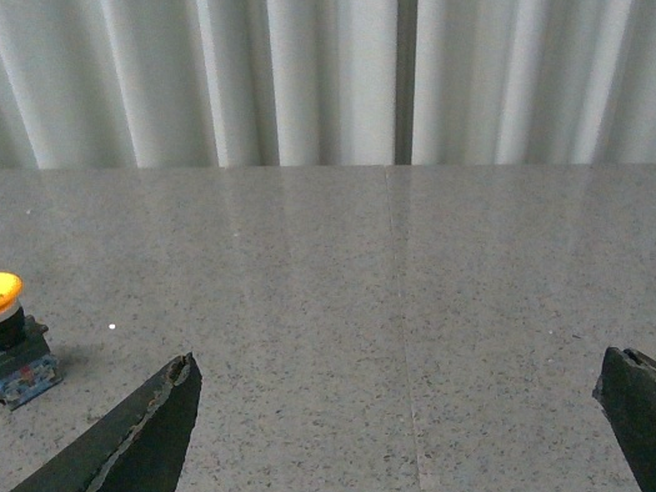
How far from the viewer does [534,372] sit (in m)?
0.323

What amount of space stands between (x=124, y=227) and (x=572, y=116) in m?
0.580

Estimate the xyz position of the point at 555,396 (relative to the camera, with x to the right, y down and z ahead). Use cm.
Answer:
(14.2, 9.4, 30.3)

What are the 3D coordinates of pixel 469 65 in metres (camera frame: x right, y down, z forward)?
(0.182, -0.233, 0.638)

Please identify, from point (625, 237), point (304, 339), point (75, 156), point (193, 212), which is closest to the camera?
point (304, 339)

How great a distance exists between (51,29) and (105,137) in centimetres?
15.3

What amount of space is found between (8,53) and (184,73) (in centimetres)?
21.3

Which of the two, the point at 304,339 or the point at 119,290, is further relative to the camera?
the point at 119,290

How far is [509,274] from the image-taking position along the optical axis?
1.405 ft

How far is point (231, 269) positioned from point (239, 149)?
299 mm

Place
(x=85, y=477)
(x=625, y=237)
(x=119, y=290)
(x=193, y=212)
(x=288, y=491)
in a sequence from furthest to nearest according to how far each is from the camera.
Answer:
(x=193, y=212)
(x=625, y=237)
(x=119, y=290)
(x=288, y=491)
(x=85, y=477)

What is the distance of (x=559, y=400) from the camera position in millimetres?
300

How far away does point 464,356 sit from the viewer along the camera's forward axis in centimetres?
33.8

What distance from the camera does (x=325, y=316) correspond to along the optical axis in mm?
383

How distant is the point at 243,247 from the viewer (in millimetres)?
483

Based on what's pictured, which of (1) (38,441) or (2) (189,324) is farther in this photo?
(2) (189,324)

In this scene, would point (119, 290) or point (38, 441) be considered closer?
point (38, 441)

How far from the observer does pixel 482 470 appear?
26.1 centimetres

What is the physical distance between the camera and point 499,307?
38.5 centimetres

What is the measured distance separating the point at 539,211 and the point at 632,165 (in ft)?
0.746

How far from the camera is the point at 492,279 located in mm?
421

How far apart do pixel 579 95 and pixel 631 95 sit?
2.78 inches

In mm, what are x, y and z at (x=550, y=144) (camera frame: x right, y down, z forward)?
(308, -141, 679)
